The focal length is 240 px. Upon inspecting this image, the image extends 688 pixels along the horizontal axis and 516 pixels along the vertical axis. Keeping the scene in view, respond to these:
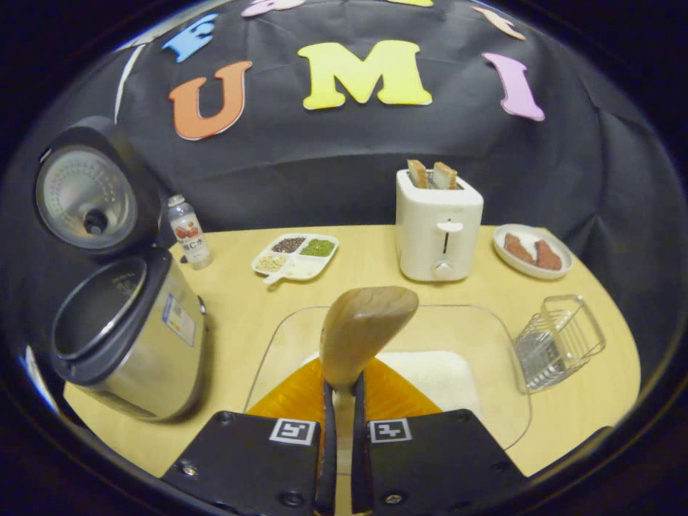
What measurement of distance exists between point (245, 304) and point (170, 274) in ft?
0.562

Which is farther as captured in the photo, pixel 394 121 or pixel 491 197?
pixel 491 197

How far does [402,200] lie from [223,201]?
58.7 centimetres

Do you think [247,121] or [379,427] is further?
[247,121]

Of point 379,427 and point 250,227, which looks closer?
point 379,427

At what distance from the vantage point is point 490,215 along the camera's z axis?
644mm

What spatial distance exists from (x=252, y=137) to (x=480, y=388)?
803 mm

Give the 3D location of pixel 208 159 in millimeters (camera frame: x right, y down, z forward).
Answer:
(-424, -359, 595)

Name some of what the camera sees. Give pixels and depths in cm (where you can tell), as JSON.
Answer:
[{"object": "wire chopstick holder", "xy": [559, 339]}, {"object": "plate", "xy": [532, 252], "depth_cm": 41.0}, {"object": "white toaster", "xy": [438, 223], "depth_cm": 31.6}, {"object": "wooden spoon", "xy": [361, 334], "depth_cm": 8.3}, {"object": "small bottle", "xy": [189, 231], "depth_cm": 42.7}]

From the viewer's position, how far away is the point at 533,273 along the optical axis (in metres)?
0.350

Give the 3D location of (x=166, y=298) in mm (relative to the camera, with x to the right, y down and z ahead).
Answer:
(-200, 50, 207)

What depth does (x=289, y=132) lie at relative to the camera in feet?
1.861

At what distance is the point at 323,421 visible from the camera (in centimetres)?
7.1

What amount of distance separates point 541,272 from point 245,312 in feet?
1.836

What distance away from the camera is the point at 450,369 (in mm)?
232

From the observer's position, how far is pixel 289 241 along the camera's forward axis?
544 millimetres

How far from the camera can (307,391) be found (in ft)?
0.307

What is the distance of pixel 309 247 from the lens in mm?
508
